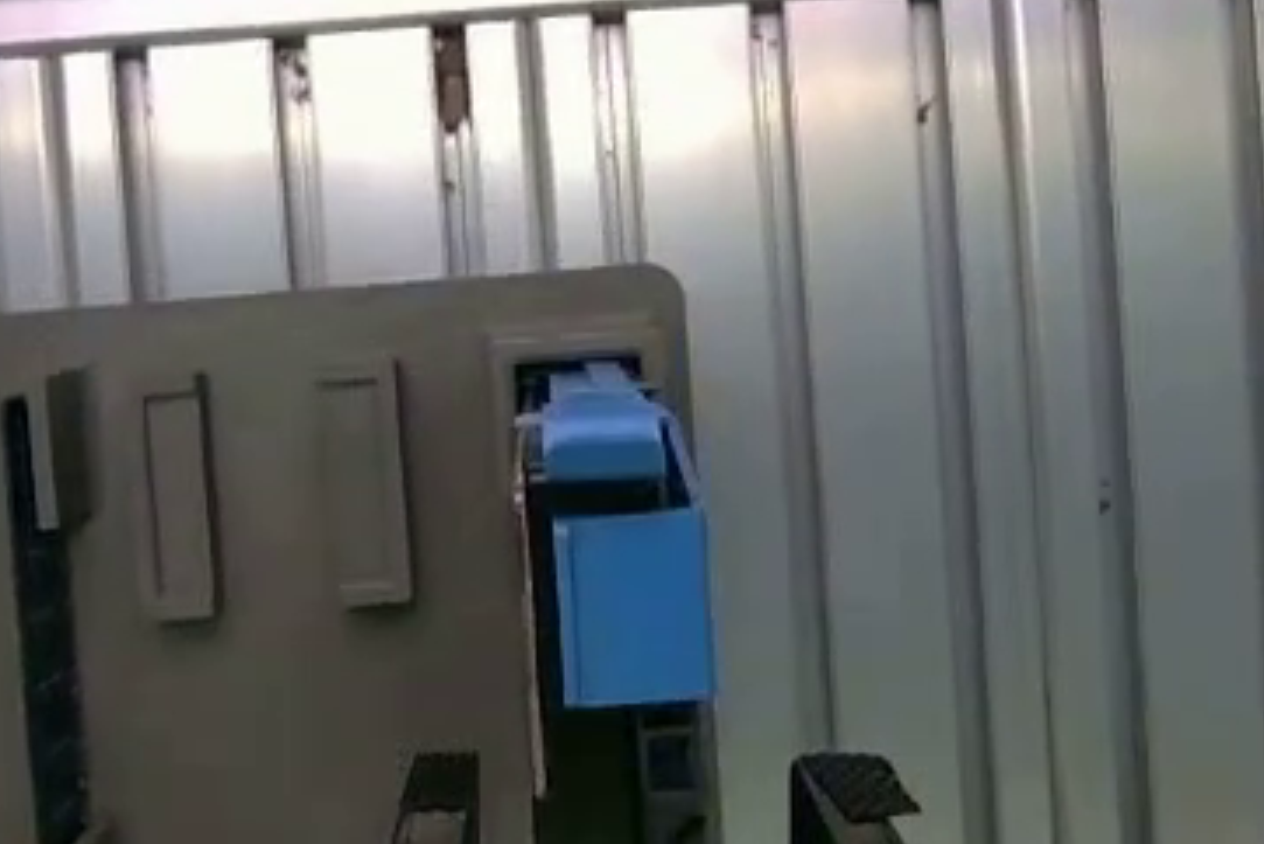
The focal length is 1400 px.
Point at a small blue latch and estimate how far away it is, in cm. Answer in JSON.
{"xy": [614, 457], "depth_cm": 18.4}
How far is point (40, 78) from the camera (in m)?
0.348
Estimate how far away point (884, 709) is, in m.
0.352
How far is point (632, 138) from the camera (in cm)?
35.2
